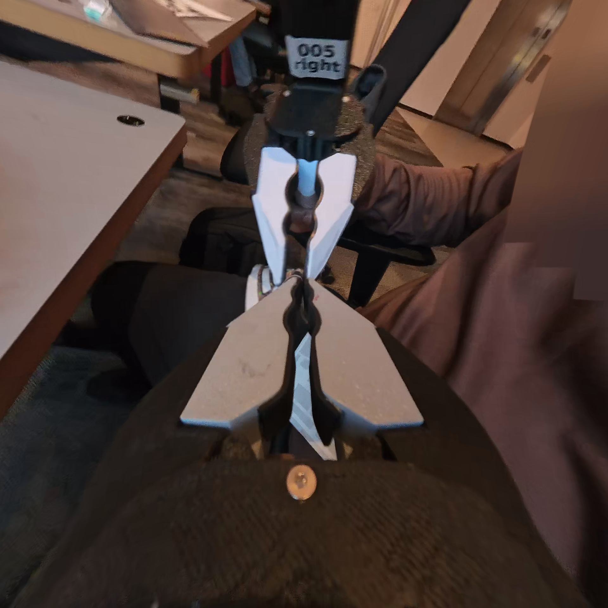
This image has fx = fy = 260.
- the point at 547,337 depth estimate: 15 centimeters.
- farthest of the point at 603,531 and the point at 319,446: The point at 319,446.
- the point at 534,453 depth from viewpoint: 13 centimeters.
